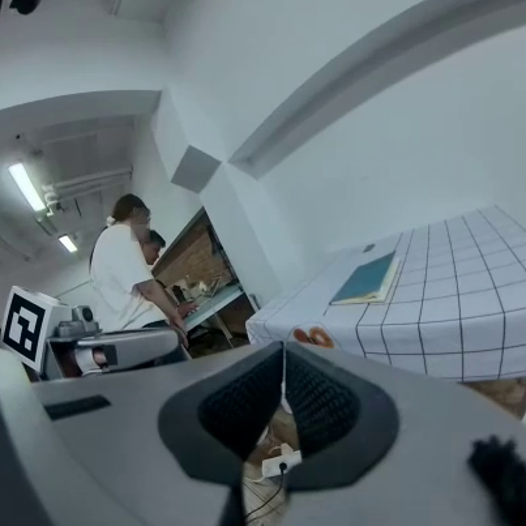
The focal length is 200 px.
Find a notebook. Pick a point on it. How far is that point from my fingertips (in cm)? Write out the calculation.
Where the fingertips would meet: at (274, 335), depth: about 10.7 cm
Notebook: at (366, 278), depth: about 50.5 cm
Forward = object depth - fingertip depth = 50.5 - 10.7 = 39.8 cm
Right of the fingertips: about 22.1 cm
Down from the fingertips: about 4.5 cm
Distance = sqrt(forward^2 + right^2 + down^2) = sqrt(39.8^2 + 22.1^2 + 4.5^2) = 45.7 cm
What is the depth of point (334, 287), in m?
0.59
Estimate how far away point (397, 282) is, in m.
0.44
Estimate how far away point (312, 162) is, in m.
0.90
